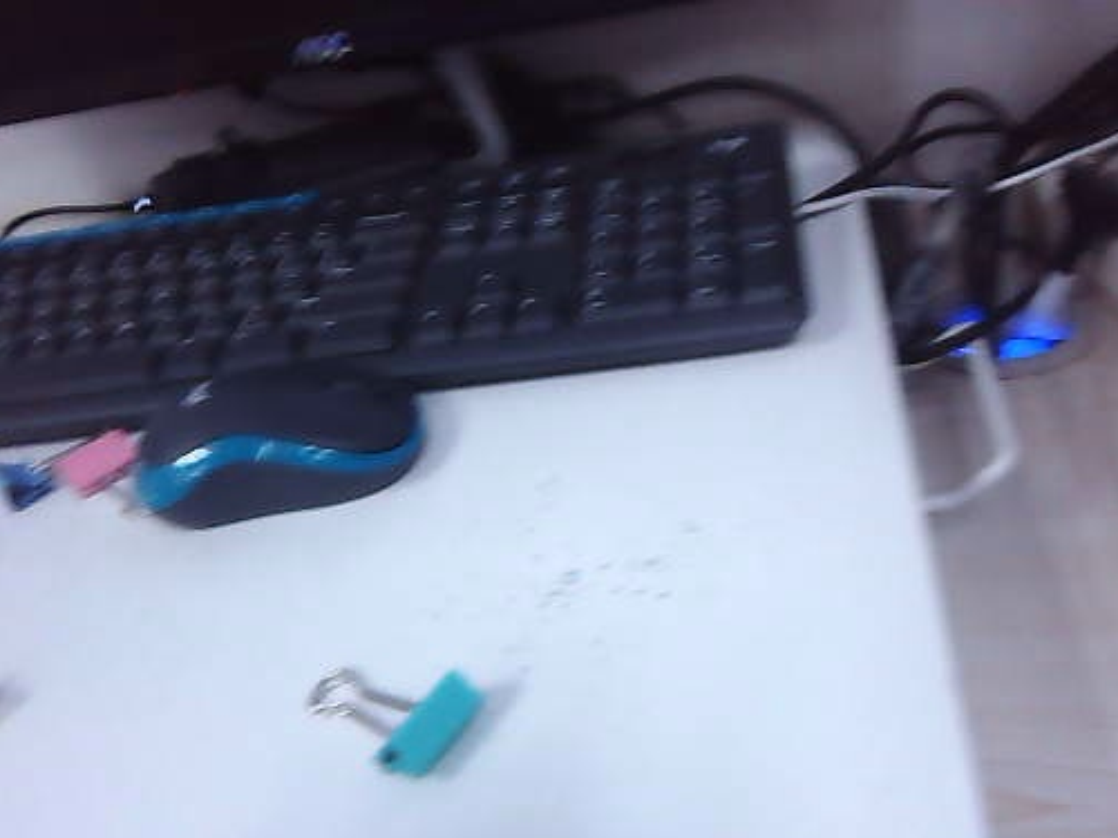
Before I go further, how long is the mouse? Measure in mm. Tell me briefly.
92 mm.

Teleop here, how wide is the mouse so I can set the jaws? Measure in mm. Tell me briefly.
Around 48 mm across.

Estimate, in the real 3D scene, the distance from the teal clip at (432, 725) to the mouse at (249, 445). Measure in mm. Tell me briefly.
Straight line: 129 mm.

Give me the depth of the pink clip at (95, 463). Measure in mm. Tell me briefly.
Close to 379 mm.

Out of the keyboard and the mouse, which is closer in? Answer in a sentence.
The mouse is nearer the lens.

Where along the depth axis is the teal clip at (432, 725), counting from the camera? Measure in mm. Tell me briefly.
Around 244 mm.

